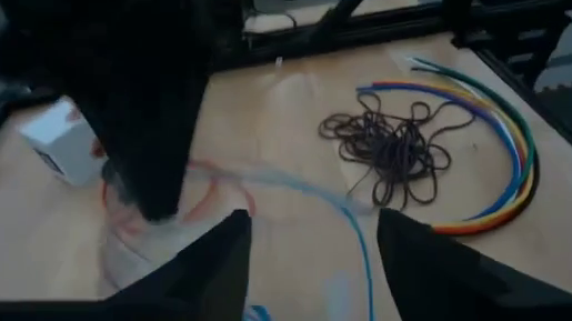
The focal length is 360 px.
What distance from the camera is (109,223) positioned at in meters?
0.385

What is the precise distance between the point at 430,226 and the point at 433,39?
371mm

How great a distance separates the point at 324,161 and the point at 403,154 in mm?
87

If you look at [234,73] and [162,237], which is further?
[234,73]

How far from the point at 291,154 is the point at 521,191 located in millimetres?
239

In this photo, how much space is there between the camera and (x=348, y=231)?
0.344 metres

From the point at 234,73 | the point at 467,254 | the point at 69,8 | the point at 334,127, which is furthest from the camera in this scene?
the point at 234,73

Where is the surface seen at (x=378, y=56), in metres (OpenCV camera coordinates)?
(0.143, -0.162, 0.557)

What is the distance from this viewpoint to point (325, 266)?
0.322 m

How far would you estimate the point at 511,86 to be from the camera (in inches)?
18.47

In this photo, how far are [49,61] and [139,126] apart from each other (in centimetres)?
4.0

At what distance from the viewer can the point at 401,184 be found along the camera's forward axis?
14.68 inches

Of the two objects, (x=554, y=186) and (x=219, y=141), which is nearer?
(x=554, y=186)

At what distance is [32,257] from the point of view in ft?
1.200

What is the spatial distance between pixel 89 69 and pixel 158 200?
55mm

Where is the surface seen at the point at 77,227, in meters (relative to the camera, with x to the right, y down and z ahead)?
(-0.227, 0.072, 0.388)

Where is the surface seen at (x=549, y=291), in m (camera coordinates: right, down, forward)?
(0.045, 0.023, 0.061)

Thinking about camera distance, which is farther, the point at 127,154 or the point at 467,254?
the point at 127,154

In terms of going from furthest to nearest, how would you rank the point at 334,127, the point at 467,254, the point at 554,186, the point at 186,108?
the point at 334,127, the point at 554,186, the point at 186,108, the point at 467,254

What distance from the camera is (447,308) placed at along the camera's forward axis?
7.0cm

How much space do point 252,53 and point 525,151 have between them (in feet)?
1.303

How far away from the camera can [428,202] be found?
356mm

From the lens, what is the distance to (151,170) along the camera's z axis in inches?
5.50
